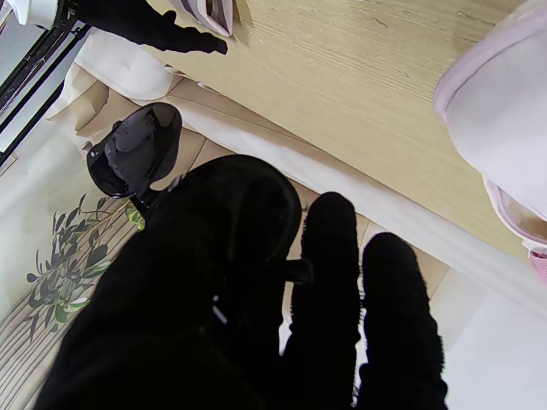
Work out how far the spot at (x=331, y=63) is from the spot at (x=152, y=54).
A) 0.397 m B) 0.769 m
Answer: B
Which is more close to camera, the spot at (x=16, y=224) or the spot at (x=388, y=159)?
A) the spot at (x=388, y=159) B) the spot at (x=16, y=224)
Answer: A
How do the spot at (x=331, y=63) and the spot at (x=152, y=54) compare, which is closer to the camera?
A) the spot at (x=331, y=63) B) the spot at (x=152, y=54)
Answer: A
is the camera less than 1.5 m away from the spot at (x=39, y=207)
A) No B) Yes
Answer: B
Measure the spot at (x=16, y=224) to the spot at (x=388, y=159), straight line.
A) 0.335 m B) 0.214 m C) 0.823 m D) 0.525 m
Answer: C
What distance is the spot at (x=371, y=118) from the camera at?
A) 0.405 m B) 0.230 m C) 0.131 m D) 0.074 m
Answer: A
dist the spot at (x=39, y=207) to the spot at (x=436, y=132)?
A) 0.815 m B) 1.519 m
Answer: A
